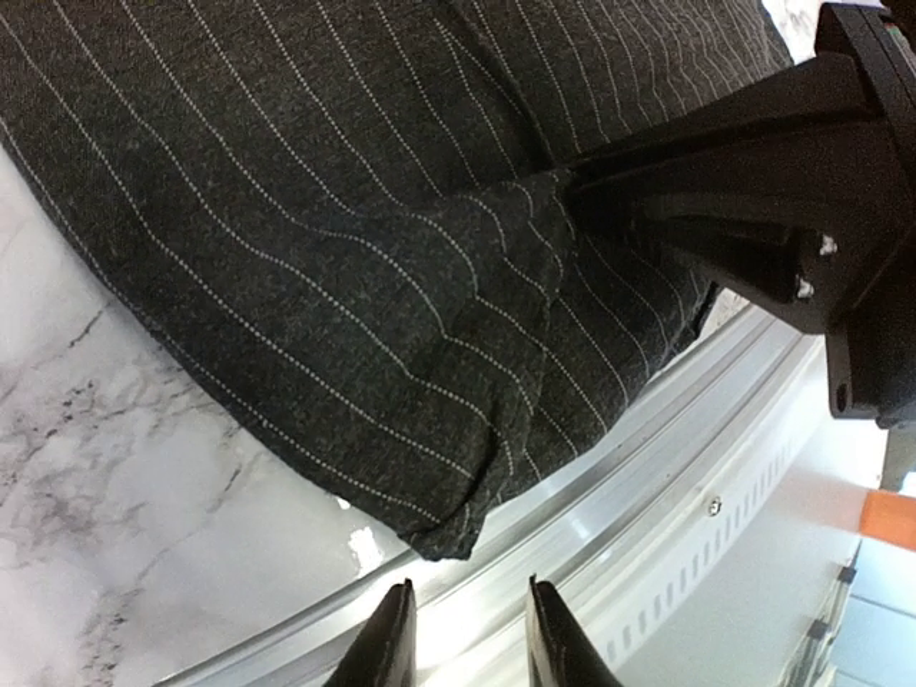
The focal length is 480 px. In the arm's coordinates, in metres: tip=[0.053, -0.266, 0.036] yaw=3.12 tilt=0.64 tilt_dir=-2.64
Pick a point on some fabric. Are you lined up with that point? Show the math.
Fabric: at (312, 186)
Going straight down, the gripper lands at: (429, 566)
Gap right in the image ≈ -0.021 m
Gap up in the image ≈ 0.088 m
Image right, in the arm's axes = (cos(yaw), sin(yaw)) = (cos(3.12), sin(3.12)) = (-1.000, 0.022)
Image up, in the arm's axes = (-sin(yaw), cos(yaw)) = (-0.022, -1.000)
Move = gap right × image right + gap up × image up = -0.021 × (-1.000, 0.022) + 0.088 × (-0.022, -1.000) = (0.019, -0.088) m
Goal = tip + move = (0.053, -0.266) + (0.019, -0.088) = (0.072, -0.354) m
Distance to move = √(0.019² + (-0.088)²) = 0.090 m
Lined up (within 0.02 m)? 0.090 ≥ 0.02, so no
